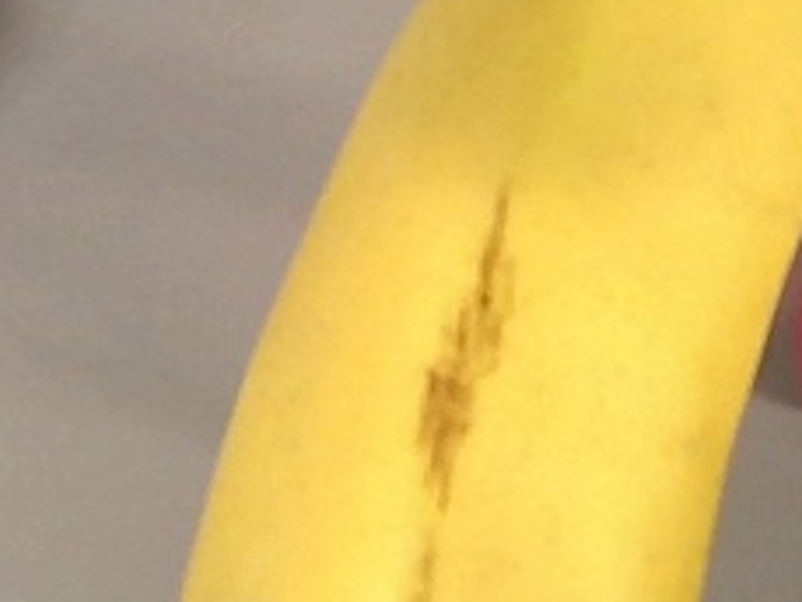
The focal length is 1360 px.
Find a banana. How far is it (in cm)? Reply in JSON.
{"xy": [443, 586], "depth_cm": 10.2}
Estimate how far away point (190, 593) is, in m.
0.116
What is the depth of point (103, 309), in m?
0.343
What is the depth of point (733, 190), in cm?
11.6
